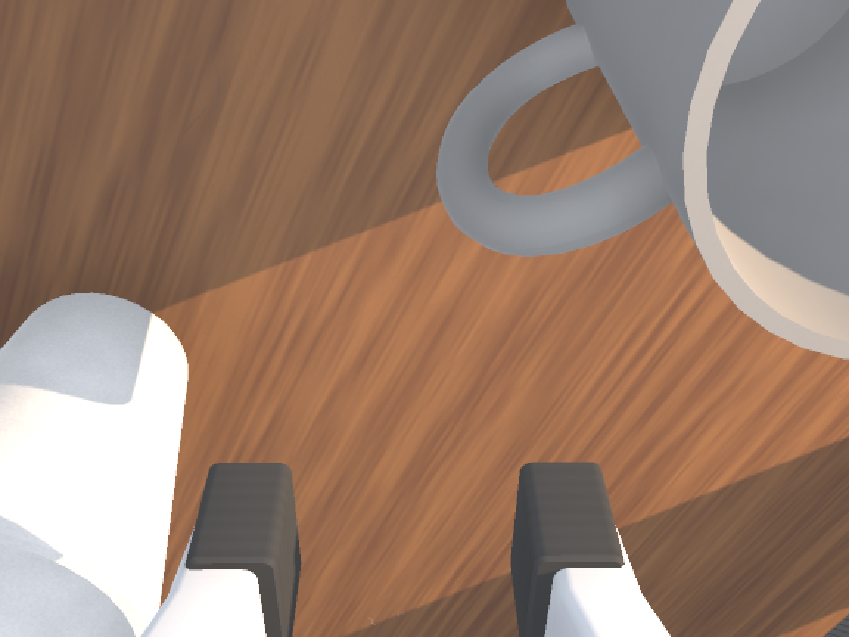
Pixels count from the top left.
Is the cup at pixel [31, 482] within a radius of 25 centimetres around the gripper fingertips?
yes
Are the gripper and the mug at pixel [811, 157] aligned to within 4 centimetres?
no
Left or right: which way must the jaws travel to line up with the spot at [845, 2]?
right
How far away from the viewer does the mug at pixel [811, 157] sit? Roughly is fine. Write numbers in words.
eighteen centimetres
